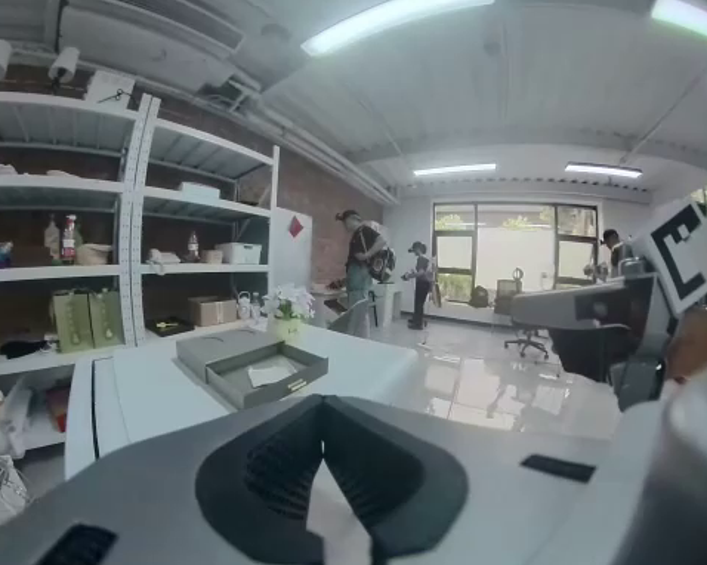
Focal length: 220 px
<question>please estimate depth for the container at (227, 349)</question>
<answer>In camera coordinates, the container at (227, 349) has a depth of 462 mm.</answer>
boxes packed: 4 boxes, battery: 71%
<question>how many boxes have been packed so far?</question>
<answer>4 boxes have been packed so far.</answer>
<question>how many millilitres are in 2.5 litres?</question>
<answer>There are 2500 millilitres in 2.5 litres.</answer>
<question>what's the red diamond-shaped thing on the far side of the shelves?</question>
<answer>a red paper-like decoration</answer>
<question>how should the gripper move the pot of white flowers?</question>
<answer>Grip it gently by the pot and keep it upright so the blooms don't get crushed.</answer>
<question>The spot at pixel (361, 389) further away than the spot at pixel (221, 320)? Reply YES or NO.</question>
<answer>NO</answer>
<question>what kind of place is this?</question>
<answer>It's an indoor workspace with metal shelving, a shiny tiled floor and big windows at the back.</answer>
